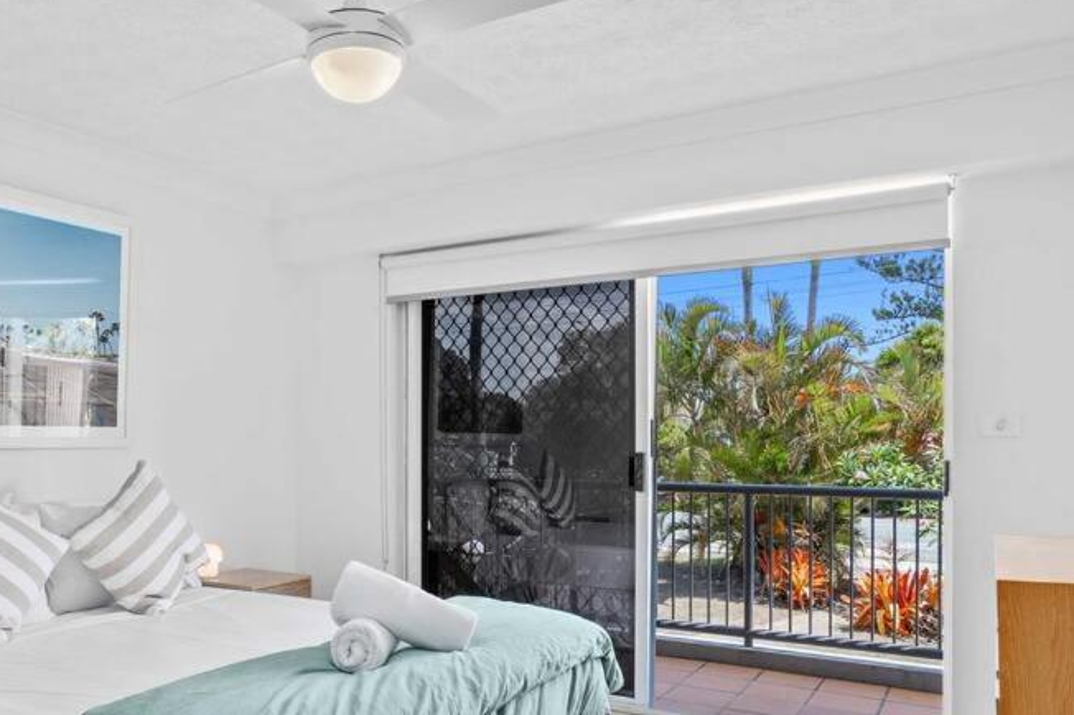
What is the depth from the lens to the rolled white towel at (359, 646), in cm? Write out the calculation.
Edge pixels: (328, 646), (398, 646)
Actual span parallel to the image plane ~ 17.9 cm
Span in pixels = 398 - 328 = 70 px
Focal length ~ 950 px
Depth = focal length * actual span / span in pixels = 950 * 17.9 / 70 = 242.9 cm
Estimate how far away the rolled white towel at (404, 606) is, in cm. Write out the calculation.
Edge pixels: (335, 587), (470, 641)
Actual span parallel to the image plane ~ 39.1 cm
Span in pixels = sqrt((470 - 335)**2 + (641 - 587)**2) = 145 px
Depth = focal length * actual span / span in pixels = 950 * 39.1 / 145 = 256.2 cm
